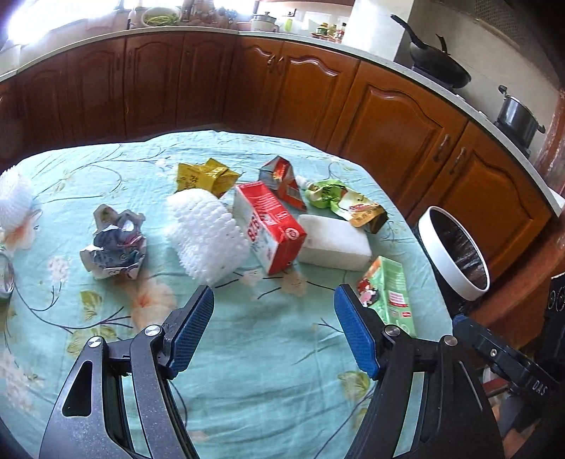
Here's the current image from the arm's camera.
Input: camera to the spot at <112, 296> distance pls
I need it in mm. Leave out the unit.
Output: 150
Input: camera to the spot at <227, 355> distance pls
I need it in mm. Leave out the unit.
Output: 148
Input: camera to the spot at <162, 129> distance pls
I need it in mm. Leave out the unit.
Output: 1218
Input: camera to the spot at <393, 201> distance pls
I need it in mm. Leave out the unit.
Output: 763
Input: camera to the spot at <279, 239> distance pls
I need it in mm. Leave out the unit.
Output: 179
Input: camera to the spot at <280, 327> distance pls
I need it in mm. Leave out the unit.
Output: 174
